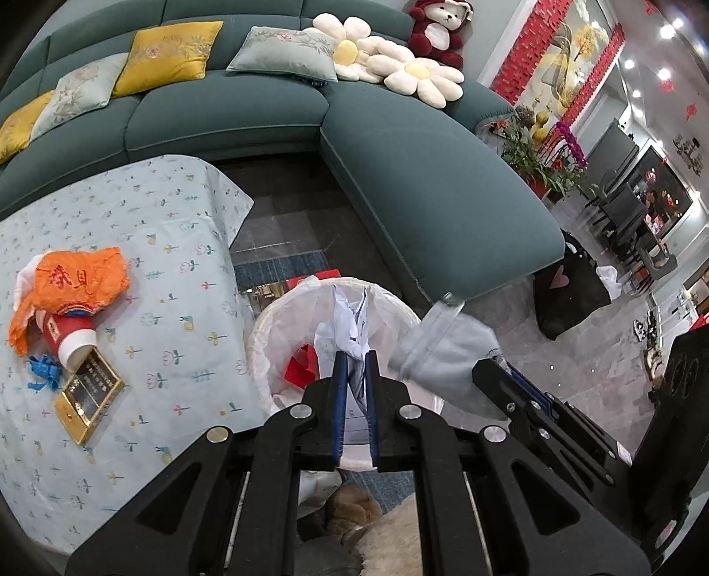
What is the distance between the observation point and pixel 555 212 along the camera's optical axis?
218.8 cm

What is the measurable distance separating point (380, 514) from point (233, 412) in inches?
20.34

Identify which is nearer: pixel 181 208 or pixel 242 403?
pixel 242 403

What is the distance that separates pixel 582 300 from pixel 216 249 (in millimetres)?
1280

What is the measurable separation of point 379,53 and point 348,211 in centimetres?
89.8

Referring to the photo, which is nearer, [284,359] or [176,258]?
[176,258]

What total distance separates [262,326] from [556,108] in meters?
2.745

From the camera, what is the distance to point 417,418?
73 mm

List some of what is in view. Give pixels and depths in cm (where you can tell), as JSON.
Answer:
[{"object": "white-lined bin", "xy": [270, 337], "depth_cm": 32.5}, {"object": "table", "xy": [186, 248], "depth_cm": 28.0}, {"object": "orange bag", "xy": [80, 279]}, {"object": "crumpled white paper", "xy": [346, 324], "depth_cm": 13.9}]

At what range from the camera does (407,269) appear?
571 mm

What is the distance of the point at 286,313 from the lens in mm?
346

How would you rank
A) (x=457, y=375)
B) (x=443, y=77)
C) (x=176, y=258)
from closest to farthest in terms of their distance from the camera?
(x=457, y=375)
(x=176, y=258)
(x=443, y=77)

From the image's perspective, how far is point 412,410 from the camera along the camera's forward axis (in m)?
0.076

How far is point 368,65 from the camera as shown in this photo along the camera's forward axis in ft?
3.328

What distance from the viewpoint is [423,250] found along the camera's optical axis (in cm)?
54.8

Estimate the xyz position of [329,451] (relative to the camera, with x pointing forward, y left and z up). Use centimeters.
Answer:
(6.5, 0.7, -4.5)

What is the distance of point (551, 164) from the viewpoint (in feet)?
5.776

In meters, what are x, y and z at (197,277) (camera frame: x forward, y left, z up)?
(0.266, 0.174, 0.012)
